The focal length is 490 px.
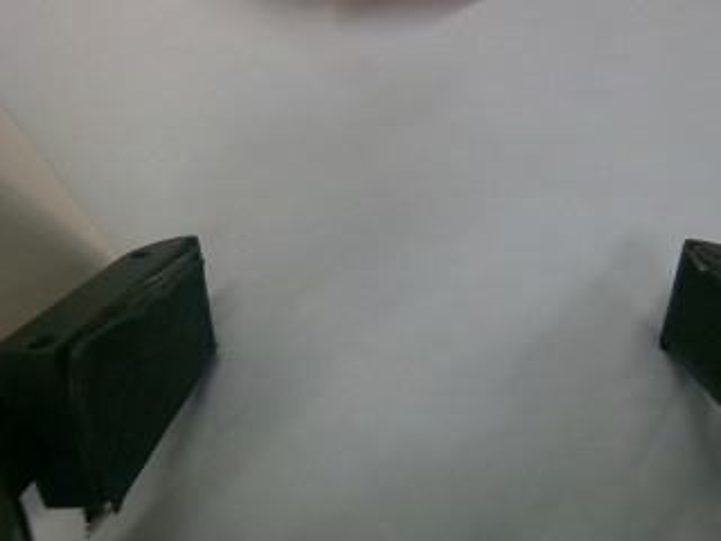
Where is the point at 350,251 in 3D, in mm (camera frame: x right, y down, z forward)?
(-2, -4, 108)

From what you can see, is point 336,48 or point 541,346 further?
point 336,48

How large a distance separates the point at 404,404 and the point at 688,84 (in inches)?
4.43

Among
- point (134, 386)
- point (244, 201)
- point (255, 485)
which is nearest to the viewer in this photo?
point (134, 386)

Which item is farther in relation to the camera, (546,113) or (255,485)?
(546,113)

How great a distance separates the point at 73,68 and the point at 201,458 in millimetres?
106

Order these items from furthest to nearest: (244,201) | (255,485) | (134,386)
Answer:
(244,201) > (255,485) > (134,386)

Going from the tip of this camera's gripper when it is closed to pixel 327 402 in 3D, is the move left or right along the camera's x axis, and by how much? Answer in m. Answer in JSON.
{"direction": "left", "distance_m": 0.026}

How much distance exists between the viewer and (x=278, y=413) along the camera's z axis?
0.095 m

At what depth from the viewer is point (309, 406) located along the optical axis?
0.095 m

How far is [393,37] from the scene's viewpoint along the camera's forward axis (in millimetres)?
133

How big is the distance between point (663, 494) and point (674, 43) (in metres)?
0.118

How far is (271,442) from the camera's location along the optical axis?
93 millimetres

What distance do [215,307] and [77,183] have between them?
4.7cm

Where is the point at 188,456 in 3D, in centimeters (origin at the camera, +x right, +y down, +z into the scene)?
(-3.1, 3.4, 9.3)

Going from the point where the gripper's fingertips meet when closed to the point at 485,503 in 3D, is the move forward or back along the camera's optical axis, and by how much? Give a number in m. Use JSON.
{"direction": "back", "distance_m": 0.024}

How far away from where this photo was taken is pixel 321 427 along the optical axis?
93 millimetres

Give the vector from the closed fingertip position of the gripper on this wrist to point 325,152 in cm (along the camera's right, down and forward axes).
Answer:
(-2.8, -3.0, 0.9)

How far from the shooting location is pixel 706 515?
82 millimetres

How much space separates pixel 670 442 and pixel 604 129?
0.074 meters

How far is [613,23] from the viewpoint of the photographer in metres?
0.132

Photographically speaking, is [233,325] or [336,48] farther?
[336,48]

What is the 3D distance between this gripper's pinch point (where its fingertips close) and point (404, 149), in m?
0.033

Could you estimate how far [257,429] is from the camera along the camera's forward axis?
3.70 inches

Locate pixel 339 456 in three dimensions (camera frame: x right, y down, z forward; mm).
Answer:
(-4, 34, 91)

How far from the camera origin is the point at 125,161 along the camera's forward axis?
0.396ft

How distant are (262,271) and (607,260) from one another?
7.5cm
